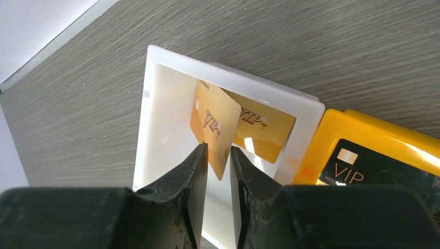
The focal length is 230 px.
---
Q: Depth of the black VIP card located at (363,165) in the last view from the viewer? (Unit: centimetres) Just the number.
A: 15.3
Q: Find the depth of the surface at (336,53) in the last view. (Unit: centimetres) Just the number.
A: 16.6
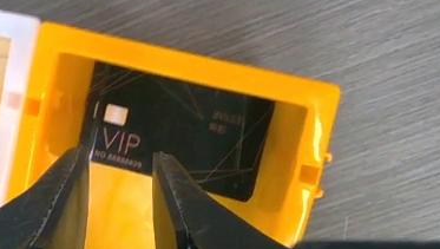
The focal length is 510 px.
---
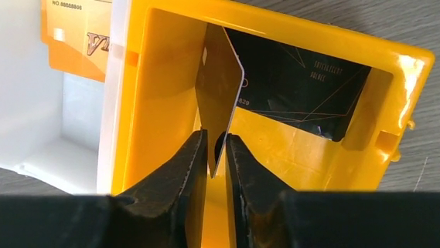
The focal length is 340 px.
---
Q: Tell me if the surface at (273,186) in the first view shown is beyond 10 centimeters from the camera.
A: nope
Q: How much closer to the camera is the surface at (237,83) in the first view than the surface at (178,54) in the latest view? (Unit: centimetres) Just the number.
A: 5.0
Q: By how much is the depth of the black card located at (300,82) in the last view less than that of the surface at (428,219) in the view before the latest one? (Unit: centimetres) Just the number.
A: 10.0
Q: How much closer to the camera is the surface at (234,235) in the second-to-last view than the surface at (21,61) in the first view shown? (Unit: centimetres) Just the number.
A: 36.4
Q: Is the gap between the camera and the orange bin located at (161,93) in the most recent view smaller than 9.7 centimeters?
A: nope
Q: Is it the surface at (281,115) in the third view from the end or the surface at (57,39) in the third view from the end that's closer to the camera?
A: surface at (281,115) in the third view from the end
